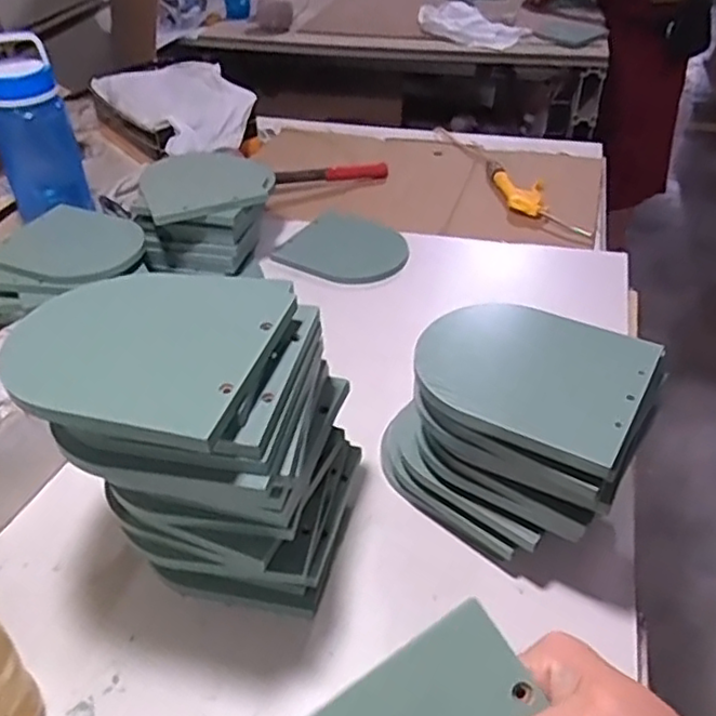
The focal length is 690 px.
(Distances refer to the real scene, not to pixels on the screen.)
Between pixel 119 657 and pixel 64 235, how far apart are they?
0.586 metres

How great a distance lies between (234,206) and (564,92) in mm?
1690

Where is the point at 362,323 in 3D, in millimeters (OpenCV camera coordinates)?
(6, -45, 905)

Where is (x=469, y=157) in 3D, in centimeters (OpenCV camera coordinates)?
(21.9, -39.2, 133.9)

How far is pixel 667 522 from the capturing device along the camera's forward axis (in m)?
1.670

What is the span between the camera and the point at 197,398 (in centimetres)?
40.5

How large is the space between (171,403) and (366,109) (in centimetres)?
230.1

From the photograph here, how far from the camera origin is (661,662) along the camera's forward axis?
144.9 cm

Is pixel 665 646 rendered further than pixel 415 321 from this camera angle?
Yes

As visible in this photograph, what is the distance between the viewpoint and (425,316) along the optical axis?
0.927 m

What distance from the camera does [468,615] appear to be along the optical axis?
297mm

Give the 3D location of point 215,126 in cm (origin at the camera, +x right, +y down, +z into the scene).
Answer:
(-27.1, -44.2, 130.7)

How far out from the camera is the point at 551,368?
531 mm

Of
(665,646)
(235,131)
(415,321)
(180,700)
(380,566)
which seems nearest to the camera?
(180,700)

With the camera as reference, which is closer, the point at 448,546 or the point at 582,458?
the point at 582,458

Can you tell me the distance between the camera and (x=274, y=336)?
45.7 centimetres

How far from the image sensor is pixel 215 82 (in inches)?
55.10

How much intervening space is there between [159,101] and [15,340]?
1051 millimetres

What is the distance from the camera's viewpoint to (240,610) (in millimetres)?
567

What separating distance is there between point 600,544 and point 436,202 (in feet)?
2.996

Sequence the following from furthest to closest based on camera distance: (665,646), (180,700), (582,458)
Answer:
(665,646)
(180,700)
(582,458)

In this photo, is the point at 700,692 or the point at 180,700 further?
the point at 700,692

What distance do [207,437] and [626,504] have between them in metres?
0.412
